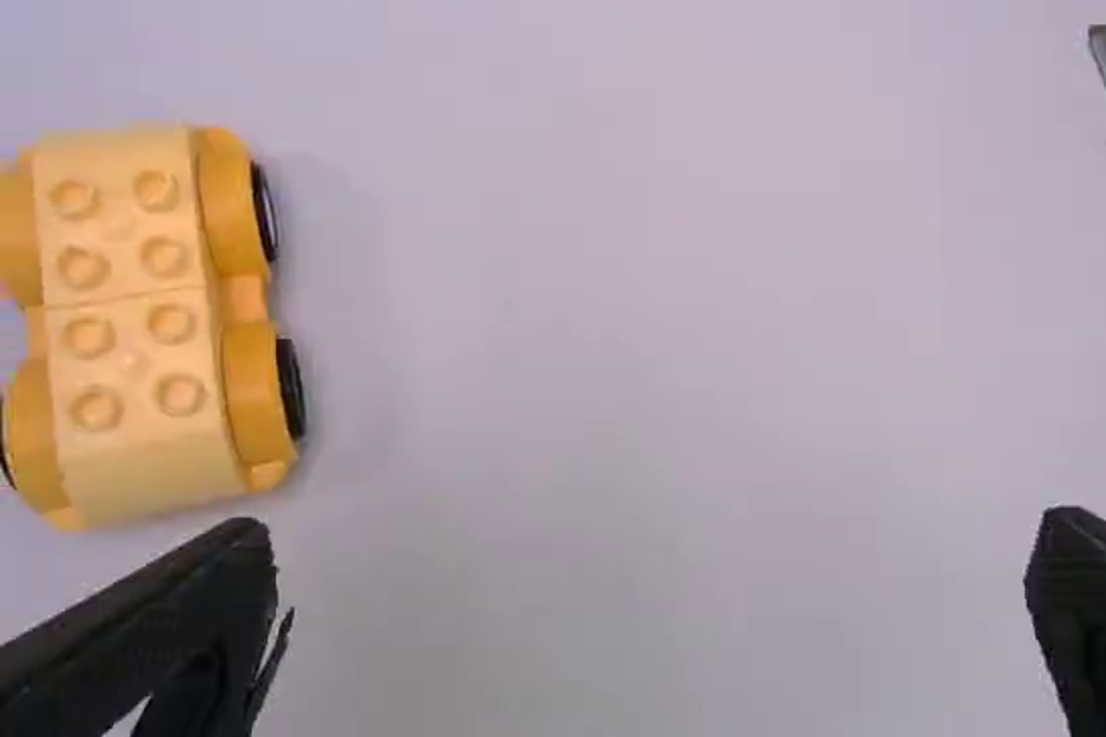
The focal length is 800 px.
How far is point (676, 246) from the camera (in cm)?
26.4
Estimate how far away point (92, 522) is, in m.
0.175
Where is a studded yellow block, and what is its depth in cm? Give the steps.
Position in the image: (147, 409)
Edge pixels: (107, 135), (157, 511)
Apparent size = sqrt((157 - 107)**2 + (511 - 135)**2) = 379 px
Real size ~ 8.8 cm
Distance from the camera = focal length * real size / apparent size = 800 * 8.8 / 379 = 18.6 cm
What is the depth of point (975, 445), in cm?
28.0
